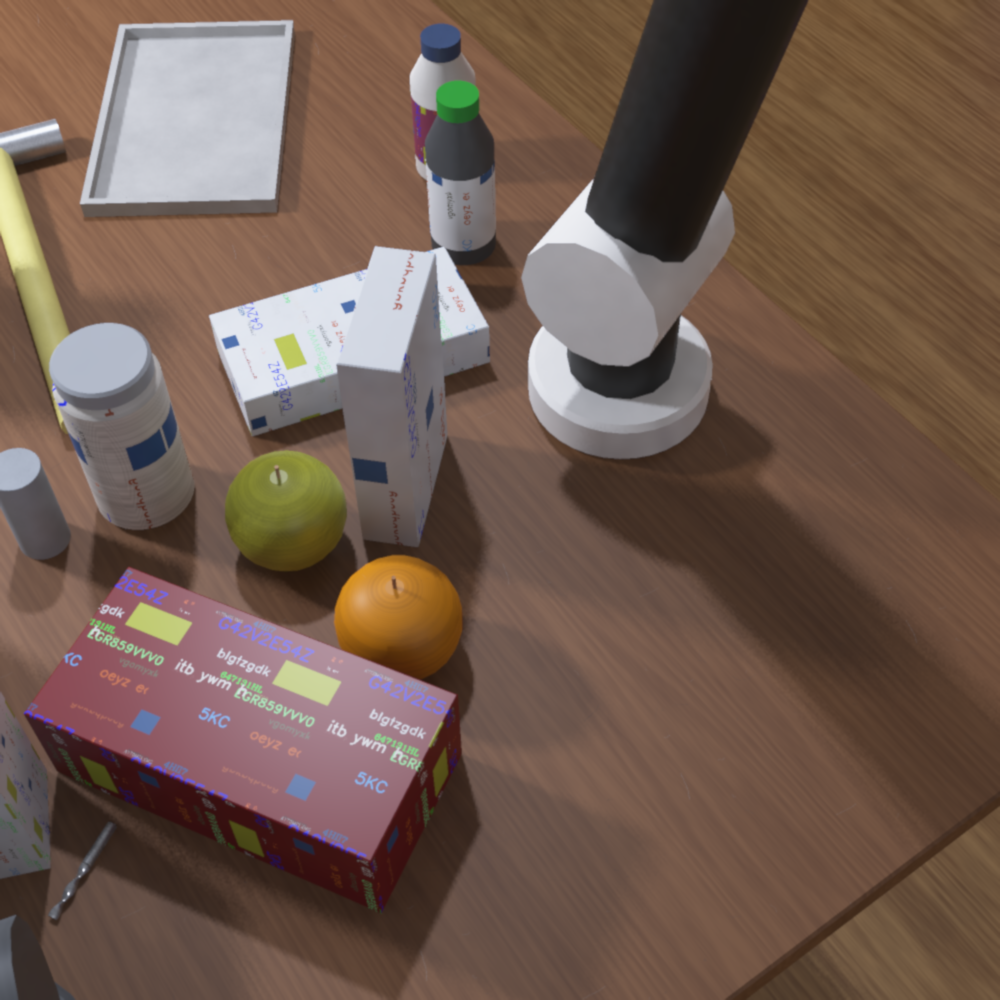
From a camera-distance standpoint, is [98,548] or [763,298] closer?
[98,548]

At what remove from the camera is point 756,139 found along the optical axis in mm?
2405

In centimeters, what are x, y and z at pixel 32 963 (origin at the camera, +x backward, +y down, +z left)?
(-68.1, 21.9, 22.1)

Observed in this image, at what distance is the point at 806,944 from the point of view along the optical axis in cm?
78.6

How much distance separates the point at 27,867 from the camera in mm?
804

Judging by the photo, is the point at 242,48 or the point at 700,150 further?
the point at 242,48

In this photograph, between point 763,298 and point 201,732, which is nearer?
point 201,732

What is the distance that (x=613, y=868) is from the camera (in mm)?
808

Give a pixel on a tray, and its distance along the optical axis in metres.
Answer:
(192,120), 1.194 metres

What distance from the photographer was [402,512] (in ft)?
2.985

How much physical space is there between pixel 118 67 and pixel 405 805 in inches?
29.73

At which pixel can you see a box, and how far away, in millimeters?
[251, 735], 779 millimeters

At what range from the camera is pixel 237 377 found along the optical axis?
3.210 feet

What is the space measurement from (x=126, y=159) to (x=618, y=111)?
0.521 m

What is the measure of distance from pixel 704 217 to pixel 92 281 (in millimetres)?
493

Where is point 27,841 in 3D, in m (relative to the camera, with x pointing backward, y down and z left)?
(-0.779, 0.185, 0.256)

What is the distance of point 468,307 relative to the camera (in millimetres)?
1015

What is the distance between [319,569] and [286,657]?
130 millimetres

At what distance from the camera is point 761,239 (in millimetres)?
2262
